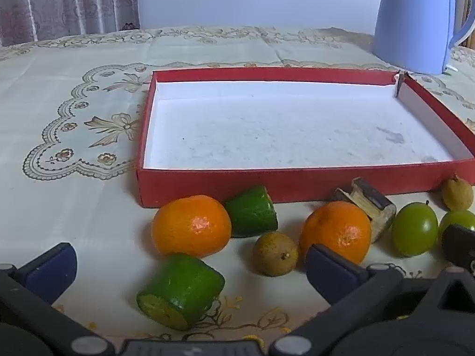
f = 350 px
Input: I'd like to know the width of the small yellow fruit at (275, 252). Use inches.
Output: 1.0 inches
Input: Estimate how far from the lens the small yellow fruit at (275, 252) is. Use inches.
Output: 7.2 inches
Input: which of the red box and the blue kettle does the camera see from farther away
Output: The blue kettle
